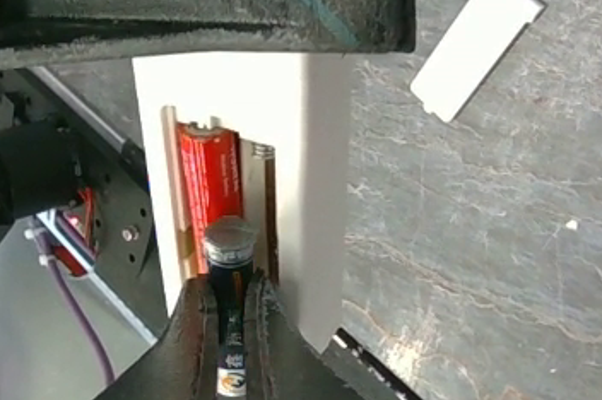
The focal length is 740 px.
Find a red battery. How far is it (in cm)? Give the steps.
Location: (207, 175)
Edge pixels: (185, 195), (242, 191)
Size in the image = sqrt((242 - 185)^2 + (195 - 191)^2) = 57 px
True size: about 1.1 cm
Depth = focal length * true size / size in the image = 740 * 1.1 / 57 = 14.3 cm
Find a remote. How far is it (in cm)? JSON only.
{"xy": [313, 130], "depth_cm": 12.2}
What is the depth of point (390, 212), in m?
0.352
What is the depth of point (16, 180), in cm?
47.3
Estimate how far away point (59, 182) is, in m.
0.496
